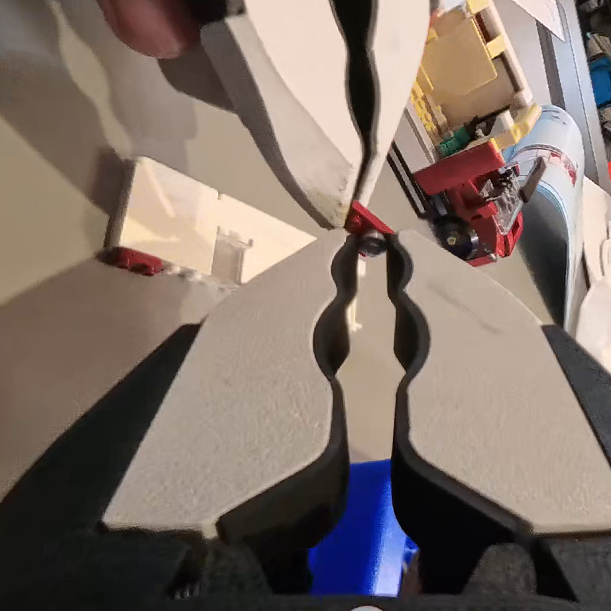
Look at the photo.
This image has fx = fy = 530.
### Find the depth of the white brick block at x=182, y=221. [meters]
0.186

### The white brick block at x=182, y=221 from point x=160, y=407, distance, in meters?
0.113

### Who's farther from the camera here, point x=236, y=179 or point x=248, y=361?
point x=236, y=179

### what depth is point x=222, y=256 at
[meters]
0.204

